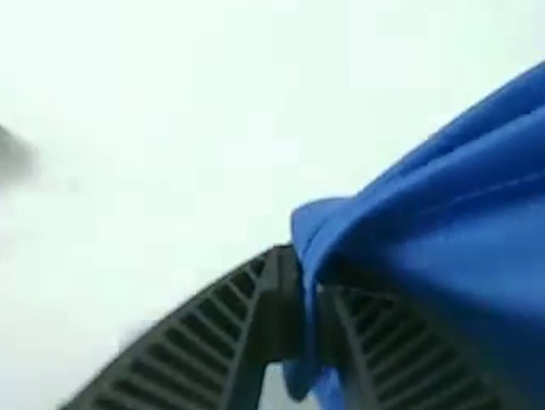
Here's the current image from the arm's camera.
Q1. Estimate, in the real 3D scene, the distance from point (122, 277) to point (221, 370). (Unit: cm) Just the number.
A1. 59.9

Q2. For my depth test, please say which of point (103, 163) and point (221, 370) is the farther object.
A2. point (103, 163)

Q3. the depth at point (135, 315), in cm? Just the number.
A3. 71.0

